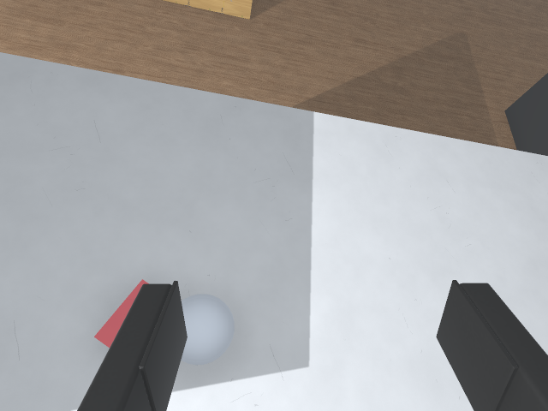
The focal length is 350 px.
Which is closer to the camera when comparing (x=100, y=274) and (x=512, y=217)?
(x=100, y=274)

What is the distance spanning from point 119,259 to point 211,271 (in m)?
0.10

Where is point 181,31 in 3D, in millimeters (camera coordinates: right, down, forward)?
(-431, -816, 1617)

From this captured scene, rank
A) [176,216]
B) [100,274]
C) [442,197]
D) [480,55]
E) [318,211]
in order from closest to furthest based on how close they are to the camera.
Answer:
[100,274]
[176,216]
[318,211]
[442,197]
[480,55]

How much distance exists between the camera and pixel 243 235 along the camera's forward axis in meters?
0.43

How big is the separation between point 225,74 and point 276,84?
23.5cm

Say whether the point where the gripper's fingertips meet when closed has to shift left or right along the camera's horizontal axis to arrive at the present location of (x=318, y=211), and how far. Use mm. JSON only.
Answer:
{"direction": "right", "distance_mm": 50}

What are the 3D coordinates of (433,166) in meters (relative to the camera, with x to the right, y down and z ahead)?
(0.252, -0.062, 0.545)

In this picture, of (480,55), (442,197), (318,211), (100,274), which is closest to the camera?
(100,274)

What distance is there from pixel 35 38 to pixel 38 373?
5.222 ft

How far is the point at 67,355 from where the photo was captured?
0.34 meters

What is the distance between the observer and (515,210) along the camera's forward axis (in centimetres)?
53.7

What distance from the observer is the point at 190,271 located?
1.315 feet

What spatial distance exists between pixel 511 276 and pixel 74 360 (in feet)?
1.80

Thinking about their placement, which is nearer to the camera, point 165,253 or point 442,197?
point 165,253

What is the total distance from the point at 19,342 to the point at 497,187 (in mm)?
662

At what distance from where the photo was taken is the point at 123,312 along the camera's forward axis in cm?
34.8

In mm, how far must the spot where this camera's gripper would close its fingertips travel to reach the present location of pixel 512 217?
557

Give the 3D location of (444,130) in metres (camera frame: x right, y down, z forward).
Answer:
(0.818, -0.359, 1.653)

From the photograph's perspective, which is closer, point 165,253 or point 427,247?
point 165,253

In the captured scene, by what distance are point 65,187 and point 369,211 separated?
393 millimetres

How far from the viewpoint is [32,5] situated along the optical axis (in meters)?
1.51

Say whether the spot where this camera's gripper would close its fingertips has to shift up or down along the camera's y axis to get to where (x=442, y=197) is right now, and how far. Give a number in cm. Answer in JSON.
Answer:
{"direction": "up", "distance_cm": 4.2}

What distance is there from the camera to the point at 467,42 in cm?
202.1

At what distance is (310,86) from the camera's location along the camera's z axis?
1614mm

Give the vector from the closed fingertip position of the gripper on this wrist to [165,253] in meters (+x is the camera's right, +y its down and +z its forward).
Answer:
(-0.138, 0.027, 0.306)

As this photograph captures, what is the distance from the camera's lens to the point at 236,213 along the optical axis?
44.5 centimetres
